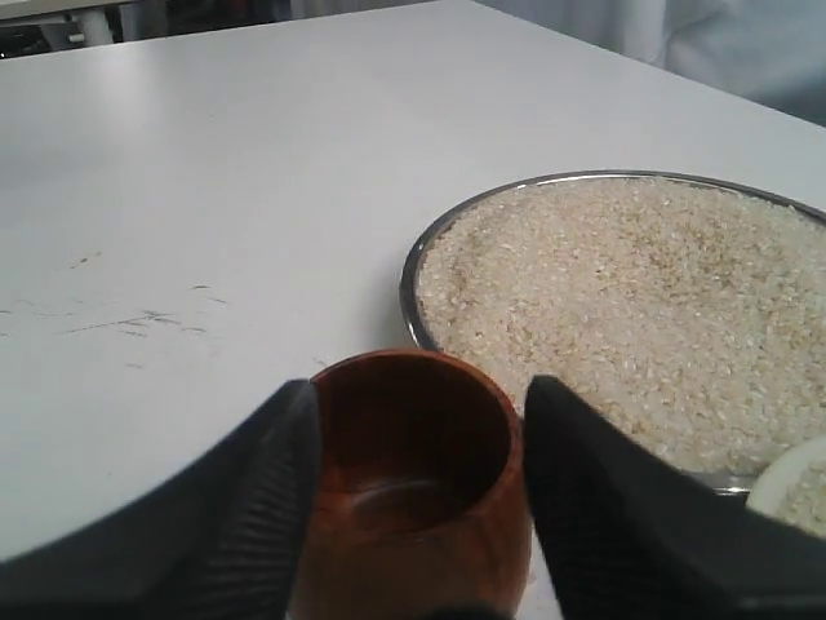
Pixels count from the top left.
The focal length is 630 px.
If a grayscale depth render shows close things white and distant things black, which would be blacker, the rice near (669, 297) or the wooden cup near (396, 425)?
Answer:
the rice
Would pushing the rice near (669, 297) to the right, as seen from the camera, move it toward the wooden cup near (396, 425)?
Answer:
no
If I tell you to grab whichever is farther right in the image, which do you take, the rice near (669, 297) or the wooden cup near (396, 425)?
Answer:
the rice
Which of the rice near (669, 297) or the wooden cup near (396, 425) would a wiper moving downward from the image's top border reach sooner?
Answer:
the rice
